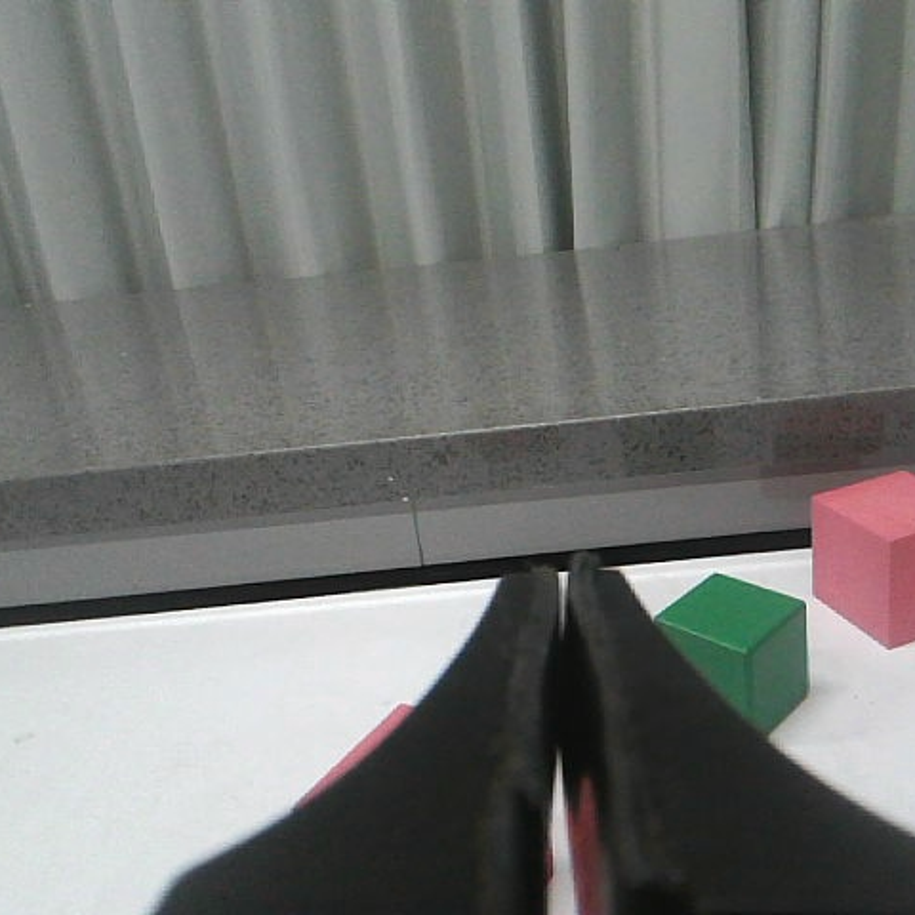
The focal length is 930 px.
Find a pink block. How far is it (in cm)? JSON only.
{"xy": [898, 542], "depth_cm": 44.7}
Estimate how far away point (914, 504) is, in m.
0.477
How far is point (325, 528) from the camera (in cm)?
57.0
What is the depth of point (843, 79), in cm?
109.3
